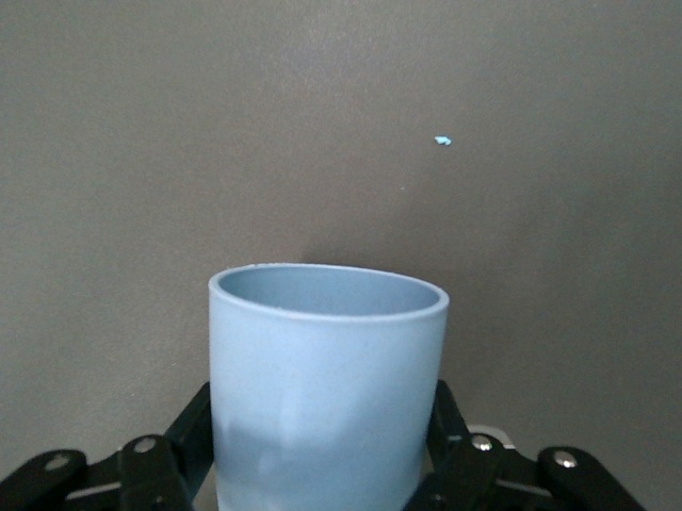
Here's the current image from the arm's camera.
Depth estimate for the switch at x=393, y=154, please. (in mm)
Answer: No switch in this image
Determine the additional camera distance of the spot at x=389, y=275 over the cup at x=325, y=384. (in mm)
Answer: 61
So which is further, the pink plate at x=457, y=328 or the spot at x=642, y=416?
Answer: No pink plate in this image
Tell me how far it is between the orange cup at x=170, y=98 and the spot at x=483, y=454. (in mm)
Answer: Can't see any orange cup
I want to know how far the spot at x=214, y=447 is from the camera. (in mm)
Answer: 131
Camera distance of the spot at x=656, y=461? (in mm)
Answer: 183
